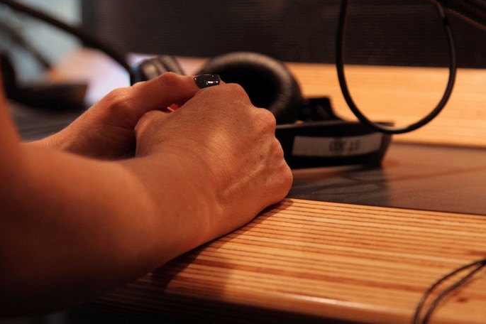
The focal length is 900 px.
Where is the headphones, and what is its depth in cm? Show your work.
Location: (289, 109)
Edges: (142, 60), (382, 158)
Apparent span = sqrt((382 - 142)^2 + (158 - 60)^2) = 259 px
Physical span ≈ 19.2 cm
Distance = focal length * physical span / apparent span = 900 * 19.2 / 259 = 66.7 cm
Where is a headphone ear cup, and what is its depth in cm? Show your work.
Location: (261, 82)
Edges: (217, 56), (301, 106)
Apparent span = sqrt((301 - 217)^2 + (106 - 56)^2) = 98 px
Physical span ≈ 7.4 cm
Distance = focal length * physical span / apparent span = 900 * 7.4 / 98 = 68.0 cm
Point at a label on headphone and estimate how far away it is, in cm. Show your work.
Location: (336, 145)
Edges: (293, 147), (381, 143)
Apparent span = sqrt((381 - 293)^2 + (147 - 143)^2) = 88 px
Physical span ≈ 6.3 cm
Distance = focal length * physical span / apparent span = 900 * 6.3 / 88 = 64.4 cm
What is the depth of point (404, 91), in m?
0.809
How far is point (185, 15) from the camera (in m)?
0.924
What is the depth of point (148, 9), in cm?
95.0
